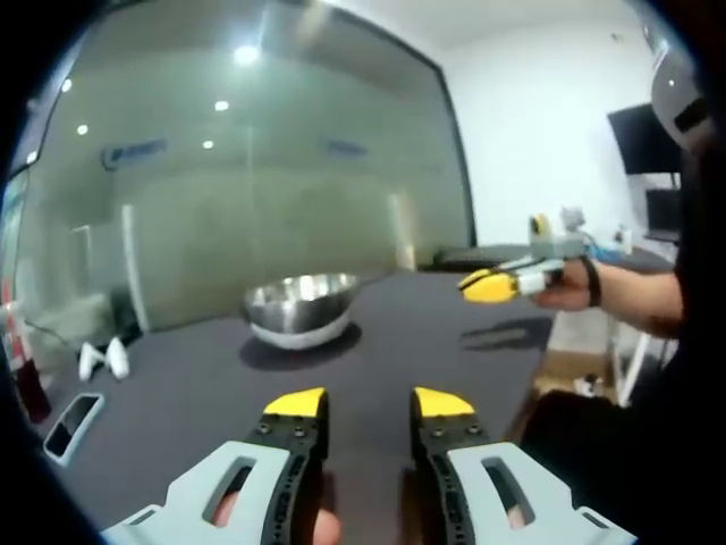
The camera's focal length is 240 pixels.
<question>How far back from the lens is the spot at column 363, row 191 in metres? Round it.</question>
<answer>0.93 m</answer>
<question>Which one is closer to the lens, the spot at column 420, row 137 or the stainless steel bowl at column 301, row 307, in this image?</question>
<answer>the stainless steel bowl at column 301, row 307</answer>
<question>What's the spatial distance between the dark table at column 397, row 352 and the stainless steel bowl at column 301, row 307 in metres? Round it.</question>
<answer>0.14 m</answer>
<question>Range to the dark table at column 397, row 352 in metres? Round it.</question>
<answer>0.30 m</answer>
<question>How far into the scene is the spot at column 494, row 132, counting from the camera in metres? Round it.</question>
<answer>1.20 m</answer>
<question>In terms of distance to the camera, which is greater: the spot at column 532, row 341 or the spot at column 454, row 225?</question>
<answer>the spot at column 454, row 225</answer>
